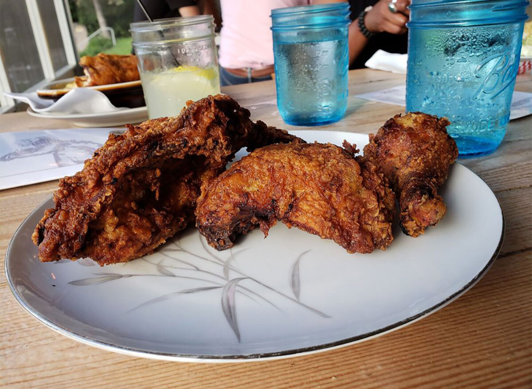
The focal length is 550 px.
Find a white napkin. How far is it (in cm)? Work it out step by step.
Position in the image: (68, 103)
Opposite edges: (5, 94), (128, 108)
Span in the image = √((128 - 5)² + (108 - 94)²) = 124 px
Real span ≈ 14.2 cm
Depth = focal length × real span / span in the image = 550 × 14.2 / 124 = 63.0 cm
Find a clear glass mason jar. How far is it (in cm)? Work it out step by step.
Position in the image: (311, 62)
Opposite edges: (311, 5), (311, 125)
Span in the image = 125 - 5 = 120 px
Real span ≈ 12.4 cm
Depth = focal length × real span / span in the image = 550 × 12.4 / 120 = 56.8 cm
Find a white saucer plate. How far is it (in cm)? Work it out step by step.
Position in the image: (262, 282)
Opposite edges: (31, 312), (497, 253)
Span in the image = √((497 - 31)² + (312 - 253)²) = 470 px
Real span ≈ 25.6 cm
Depth = focal length × real span / span in the image = 550 × 25.6 / 470 = 30.0 cm
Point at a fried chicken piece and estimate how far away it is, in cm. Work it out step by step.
Position in the image: (146, 181)
Opposite edges: (40, 254), (249, 111)
Span in the image = √((249 - 40)² + (254 - 111)²) = 253 px
Real span ≈ 15.6 cm
Depth = focal length × real span / span in the image = 550 × 15.6 / 253 = 33.9 cm
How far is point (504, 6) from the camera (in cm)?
39.8
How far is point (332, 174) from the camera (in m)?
0.33
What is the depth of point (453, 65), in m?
0.44
